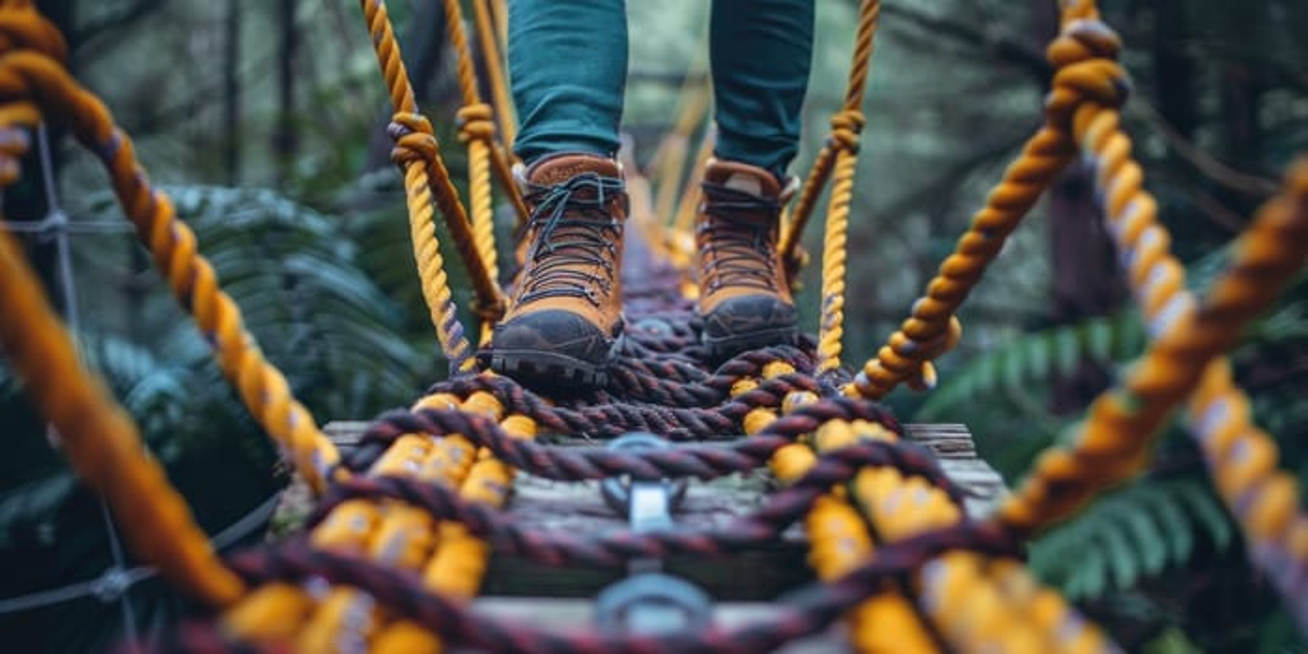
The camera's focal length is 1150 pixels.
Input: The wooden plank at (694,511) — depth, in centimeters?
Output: 80.5 centimeters from the camera.
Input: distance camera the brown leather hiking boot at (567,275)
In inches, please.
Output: I'd estimate 42.2 inches.
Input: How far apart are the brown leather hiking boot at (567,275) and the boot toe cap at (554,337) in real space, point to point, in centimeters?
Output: Somewhere around 9.0 centimeters.
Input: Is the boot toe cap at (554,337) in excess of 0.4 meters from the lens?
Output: yes
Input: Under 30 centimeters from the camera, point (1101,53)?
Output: no
